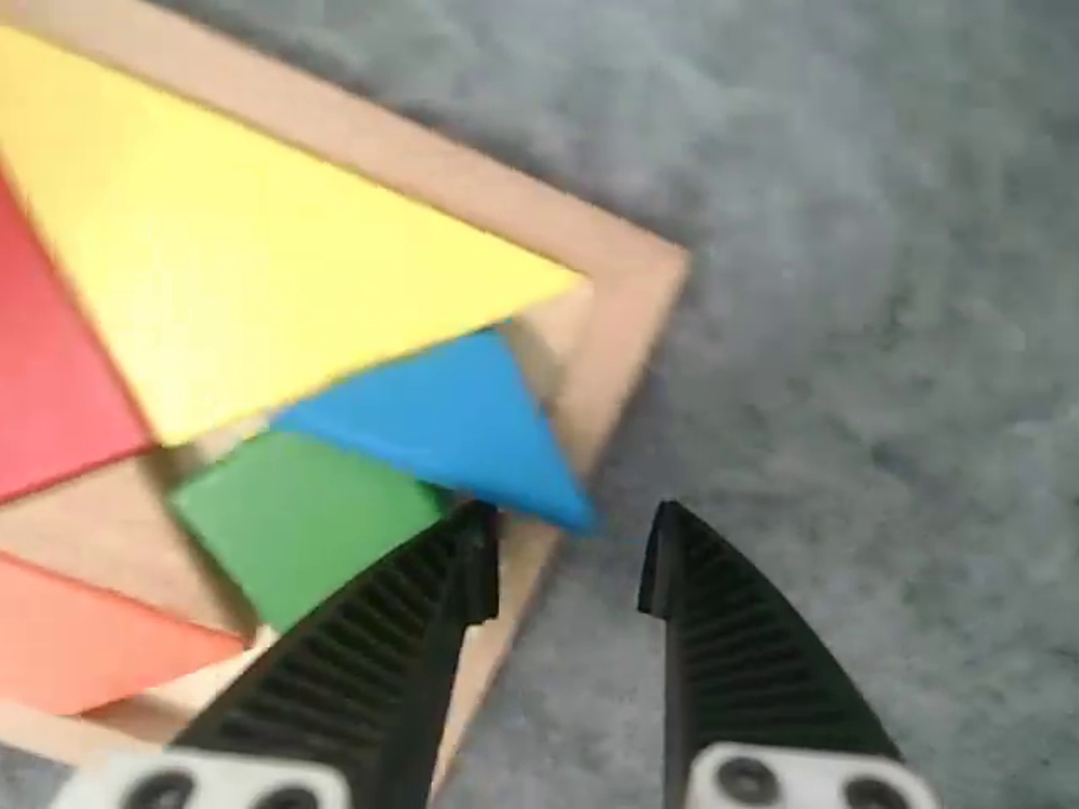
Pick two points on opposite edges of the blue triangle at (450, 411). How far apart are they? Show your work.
True span ≈ 2.4 cm
Edge pixels: (427, 482), (476, 334)
Apparent span = √((476 − 427)² + (482 − 334)²) = 156 px
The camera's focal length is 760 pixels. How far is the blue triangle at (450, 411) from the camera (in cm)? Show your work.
Depth = focal length × true span ÷ apparent span = 760 × 2.4 ÷ 156 = 11.7 cm
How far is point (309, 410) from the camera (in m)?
0.112
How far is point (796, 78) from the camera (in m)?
0.113
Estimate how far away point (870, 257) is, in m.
0.120
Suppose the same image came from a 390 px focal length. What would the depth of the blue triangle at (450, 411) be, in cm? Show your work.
Depth = focal length × true span ÷ apparent span = 390 × 2.4 ÷ 156 = 6.0 cm
